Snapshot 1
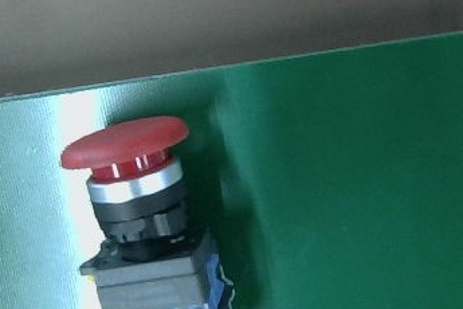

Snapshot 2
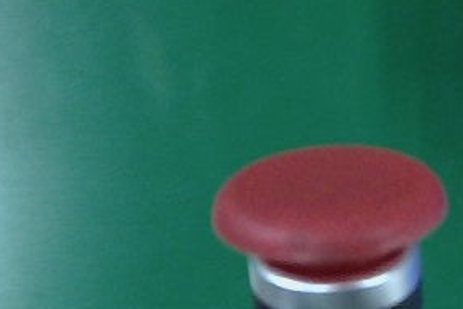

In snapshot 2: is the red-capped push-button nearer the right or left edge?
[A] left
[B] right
B
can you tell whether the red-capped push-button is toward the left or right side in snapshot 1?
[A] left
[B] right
A
